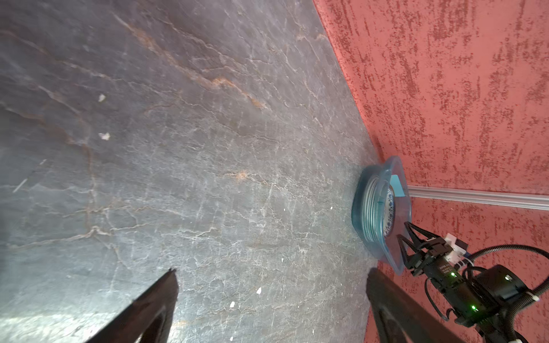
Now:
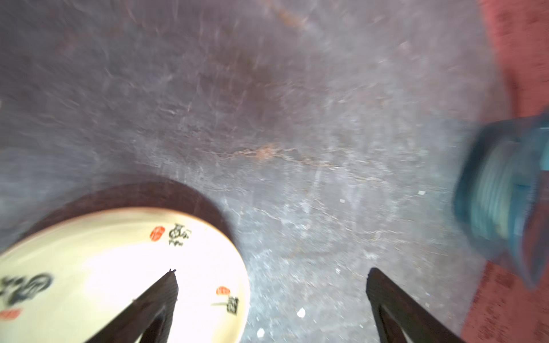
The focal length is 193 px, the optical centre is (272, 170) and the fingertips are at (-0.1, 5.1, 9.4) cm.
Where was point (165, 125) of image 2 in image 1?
[189, 155]
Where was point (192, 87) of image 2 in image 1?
[206, 135]
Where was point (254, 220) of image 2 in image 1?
[233, 218]
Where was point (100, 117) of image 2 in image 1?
[157, 149]
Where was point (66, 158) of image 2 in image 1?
[135, 170]
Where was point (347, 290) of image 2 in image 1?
[288, 275]
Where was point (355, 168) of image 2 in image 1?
[292, 189]
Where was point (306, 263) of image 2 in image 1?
[263, 252]
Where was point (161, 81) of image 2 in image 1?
[190, 131]
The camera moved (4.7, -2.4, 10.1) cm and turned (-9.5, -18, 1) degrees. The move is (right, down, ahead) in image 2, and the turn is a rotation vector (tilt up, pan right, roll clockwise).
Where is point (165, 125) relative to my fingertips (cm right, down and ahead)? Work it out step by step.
In image 1: (189, 155)
Lens distortion: small
Without the rotation = (189, 155) rotated by (9.5, 18, -1) degrees = (253, 125)
Disparity in x = 253 - 165 = 88 px
Pixels from centre = 253 - 272 = -19 px
Depth = (focal length × move right - pixels from centre × move ahead) / disparity = (193 × 4.7 - (-19) × 10.1) / 88 = (907.1 - (-191.9)) / 88 = 1099 / 88 = 12.5 cm
Right of the camera ≈ -6.9 cm
Down from the camera ≈ -2.7 cm
From the fingertips = (right, down, depth) - fingertips = (-6.9, -2.7, 12.5) - (-0.1, 5.1, 9.4) = (-6.8, -7.8, 3.1) cm
If I closed now, would that point be between the fingertips? no
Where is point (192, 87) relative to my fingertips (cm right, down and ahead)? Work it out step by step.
In image 1: (206, 135)
Lens distortion: small
Without the rotation = (206, 135) rotated by (9.5, 18, -1) degrees = (267, 104)
Disparity in x = 267 - 192 = 75 px
Pixels from centre = 267 - 272 = -5 px
Depth = (focal length × move right - pixels from centre × move ahead) / disparity = (193 × 4.7 - (-5) × 10.1) / 75 = (907.1 - (-50.5)) / 75 = 957.6 / 75 = 12.8 cm
Right of the camera ≈ -5.3 cm
Down from the camera ≈ -5.2 cm
From the fingertips = (right, down, depth) - fingertips = (-5.3, -5.2, 12.8) - (-0.1, 5.1, 9.4) = (-5.2, -10.3, 3.4) cm
If I closed now, would that point be between the fingertips? no
